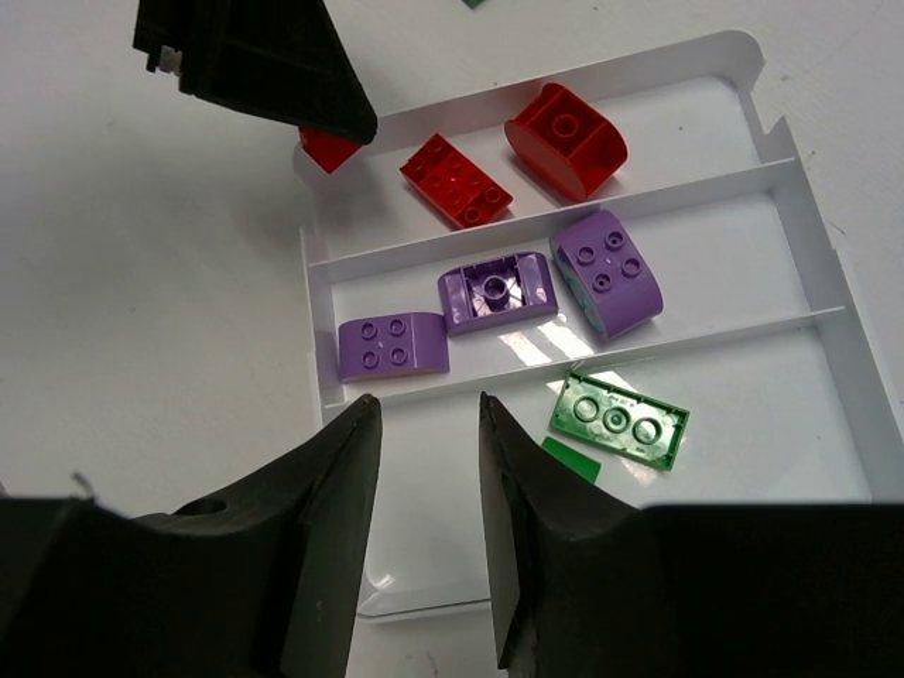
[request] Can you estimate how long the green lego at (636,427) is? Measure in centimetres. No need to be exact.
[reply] Approx. 6 cm.
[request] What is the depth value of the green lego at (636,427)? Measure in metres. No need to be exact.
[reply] Approx. 0.28 m.
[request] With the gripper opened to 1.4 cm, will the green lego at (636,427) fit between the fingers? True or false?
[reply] False.
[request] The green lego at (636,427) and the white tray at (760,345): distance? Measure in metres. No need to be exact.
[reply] Approx. 0.08 m.
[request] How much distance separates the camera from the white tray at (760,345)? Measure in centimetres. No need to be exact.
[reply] Approx. 29 cm.
